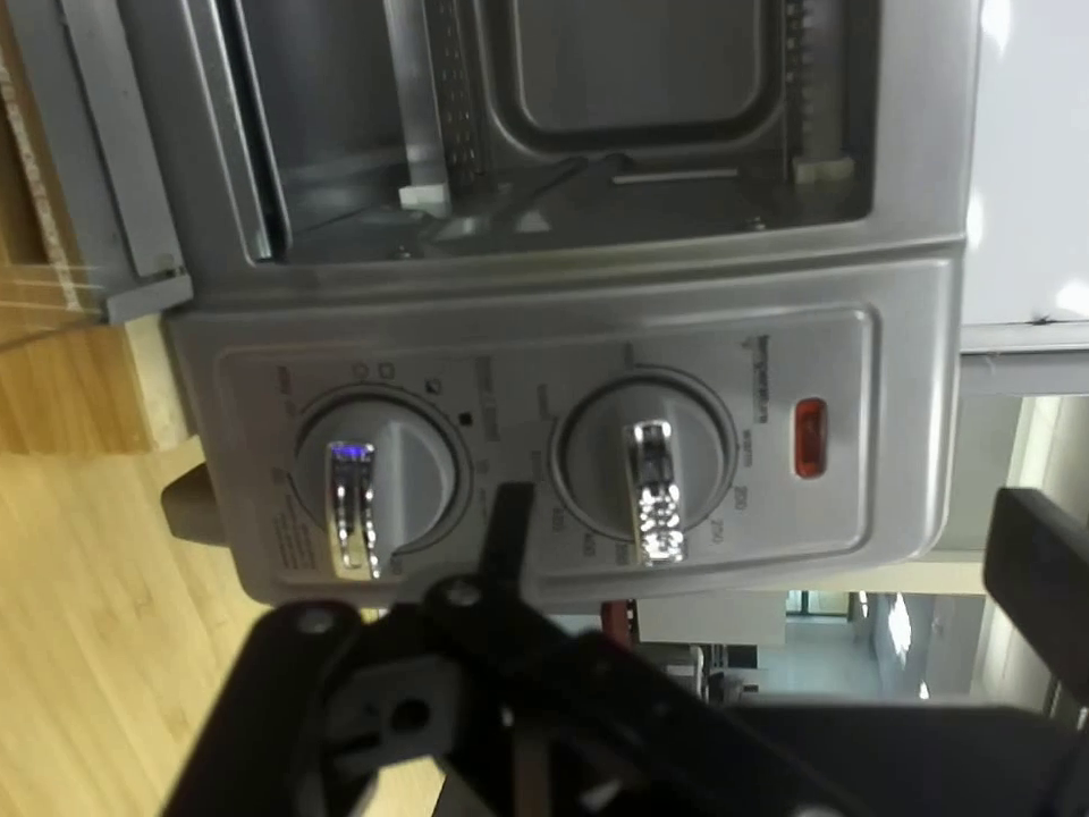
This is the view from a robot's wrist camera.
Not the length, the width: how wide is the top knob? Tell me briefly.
3.8 cm, roughly.

